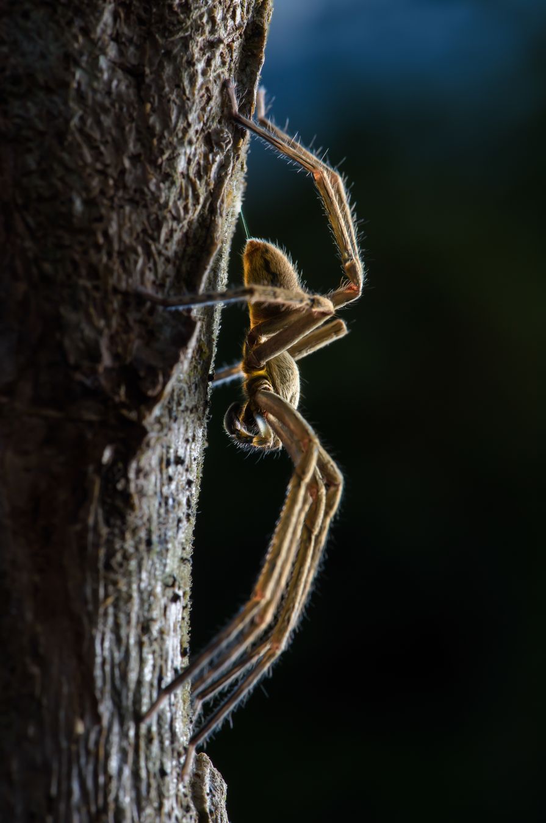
| the spider at (275, 428) z-depth | 0.102 m. |
| the spider at (275, 428) major axis length | 0.072 m. |
